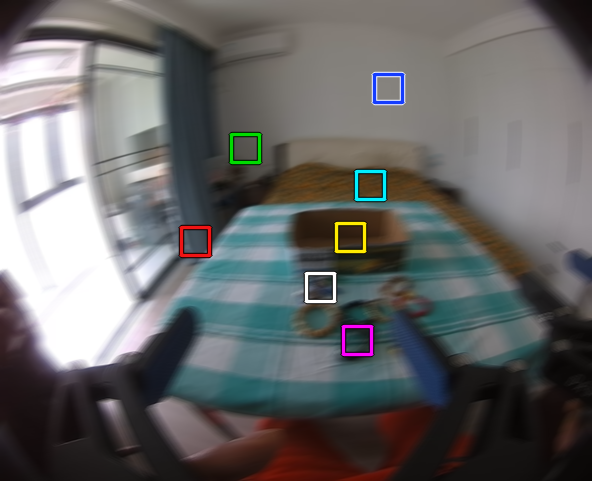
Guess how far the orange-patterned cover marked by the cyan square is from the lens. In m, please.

2.23

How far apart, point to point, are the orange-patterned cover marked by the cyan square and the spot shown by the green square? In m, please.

1.59

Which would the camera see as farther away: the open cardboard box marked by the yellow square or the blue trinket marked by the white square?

open cardboard box

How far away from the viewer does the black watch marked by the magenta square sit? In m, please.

0.36

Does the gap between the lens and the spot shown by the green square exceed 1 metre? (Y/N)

Y.

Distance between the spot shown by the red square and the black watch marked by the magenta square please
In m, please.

1.99

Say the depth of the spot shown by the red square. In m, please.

2.04

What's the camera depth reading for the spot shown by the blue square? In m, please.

2.13

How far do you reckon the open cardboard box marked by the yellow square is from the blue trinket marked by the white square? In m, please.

0.27

